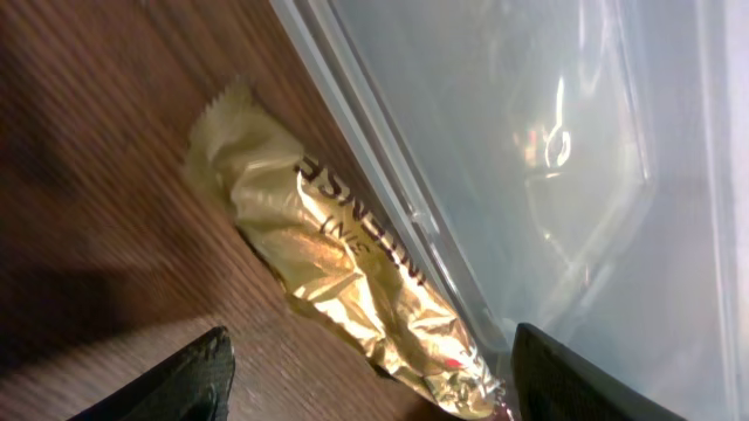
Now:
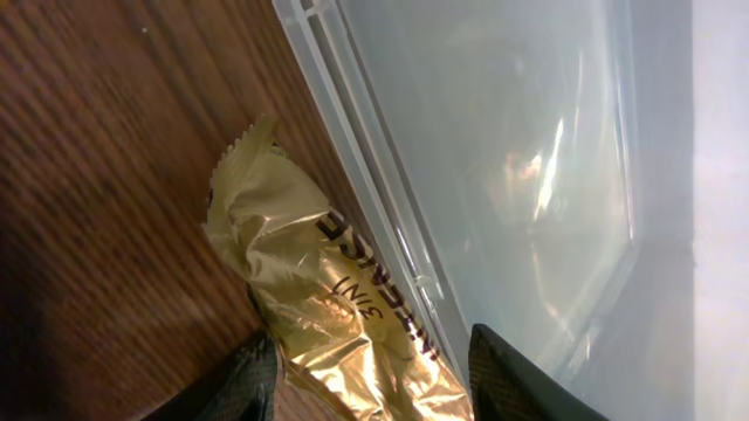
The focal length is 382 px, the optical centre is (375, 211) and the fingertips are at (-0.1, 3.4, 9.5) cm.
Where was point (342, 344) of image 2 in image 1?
[338, 279]
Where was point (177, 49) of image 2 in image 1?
[172, 16]
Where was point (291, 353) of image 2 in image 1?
[291, 287]
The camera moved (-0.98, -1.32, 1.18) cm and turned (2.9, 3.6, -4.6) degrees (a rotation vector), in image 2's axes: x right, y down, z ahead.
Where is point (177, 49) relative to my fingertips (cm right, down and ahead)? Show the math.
Same point in image 1: (172, 16)
Lens distortion: small
With the camera's turn undone = (172, 16) rotated by (-2.9, -3.6, 4.6) degrees = (162, 17)
Shift in y = 17 - 49 = -32 px
Pixels from centre = 17 - 211 = -194 px
Depth = (focal length * move down - pixels from centre * move ahead) / shift = (382 * (-1.32) - (-194) * 1.18) / (-32) = (-504.24 - (-228.92)) / (-32) = -275.32 / (-32) = 8.6 cm
Right of the camera = (x - centre x) * depth / focal length = (177 - 375) * 8.6 / 382 = -4.5 cm
Down from the camera = (y - centre y) * depth / focal length = (49 - 211) * 8.6 / 382 = -3.6 cm
Offset = (right, down, depth) - fingertips = (-4.5, -3.6, 8.6) - (-0.1, 3.4, 9.5) = (-4.4, -7.0, -0.9) cm
Would the fingertips close on that exact spot? no
